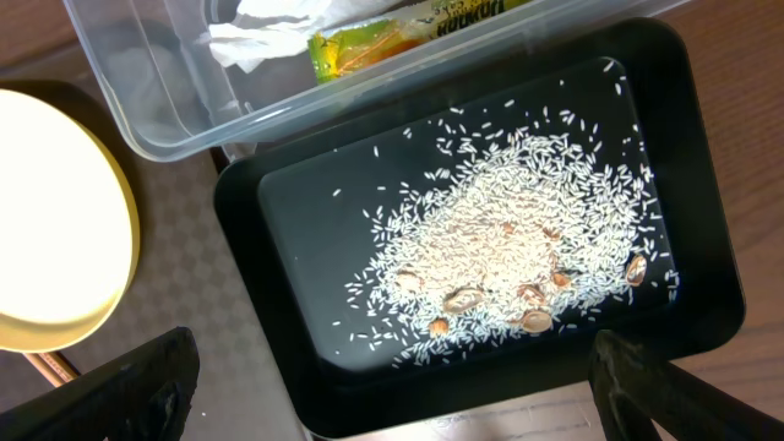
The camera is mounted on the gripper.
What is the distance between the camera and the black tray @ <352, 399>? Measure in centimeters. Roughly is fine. 28 centimeters
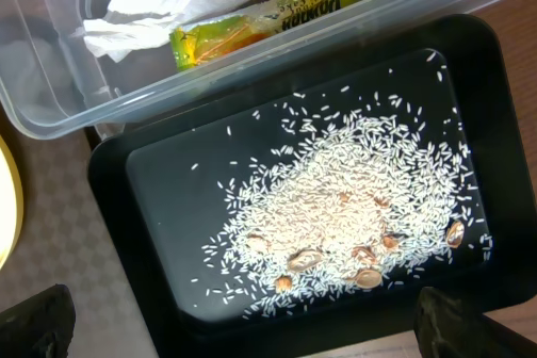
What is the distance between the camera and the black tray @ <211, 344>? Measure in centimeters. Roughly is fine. 29 centimeters
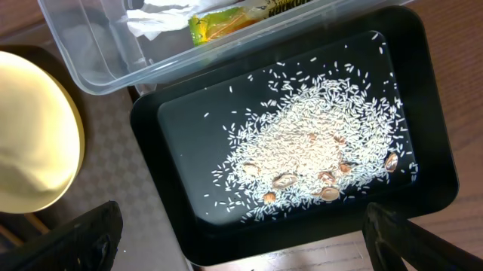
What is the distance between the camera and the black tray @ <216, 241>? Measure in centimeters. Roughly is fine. 29 centimeters
